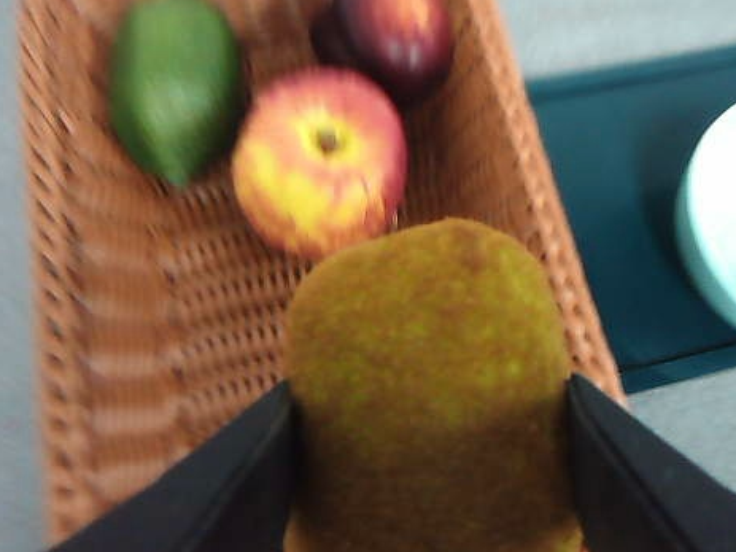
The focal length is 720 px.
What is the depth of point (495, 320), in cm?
11.5
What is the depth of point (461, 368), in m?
0.110
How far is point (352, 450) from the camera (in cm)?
11.0
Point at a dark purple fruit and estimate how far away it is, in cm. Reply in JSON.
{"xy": [391, 23], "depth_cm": 29.6}
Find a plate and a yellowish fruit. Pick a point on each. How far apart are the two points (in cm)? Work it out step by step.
Plate: pixel (615, 207), depth ~ 36.0 cm
Yellowish fruit: pixel (429, 400), depth ~ 10.9 cm
Offset across the image ~ 9.8 cm
Depth offset = 36.0 - 10.9 = 25.1 cm
Straight-line distance = sqrt(offset across the image**2 + depth offset**2) = sqrt(9.8**2 + 25.1**2) = 26.9 cm
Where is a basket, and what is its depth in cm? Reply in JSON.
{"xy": [91, 320], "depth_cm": 26.4}
